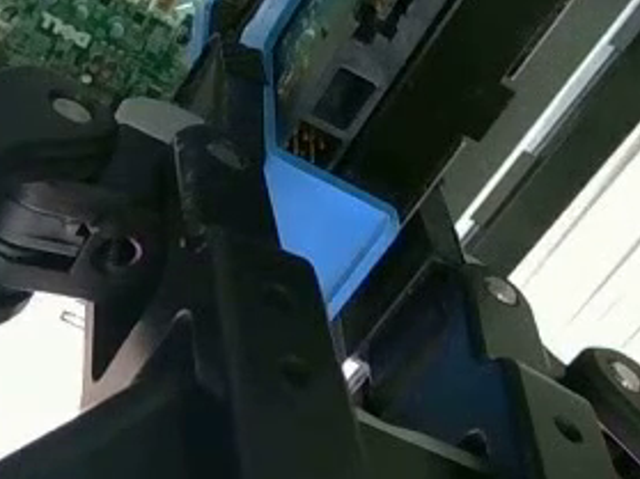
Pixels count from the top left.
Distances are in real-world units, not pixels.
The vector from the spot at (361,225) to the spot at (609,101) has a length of 202mm.
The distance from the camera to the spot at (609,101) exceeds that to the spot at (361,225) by 176mm.
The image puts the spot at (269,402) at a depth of 76mm.
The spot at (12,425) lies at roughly 608mm from the camera.
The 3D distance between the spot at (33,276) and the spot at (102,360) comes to 13mm.
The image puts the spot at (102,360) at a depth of 108mm.
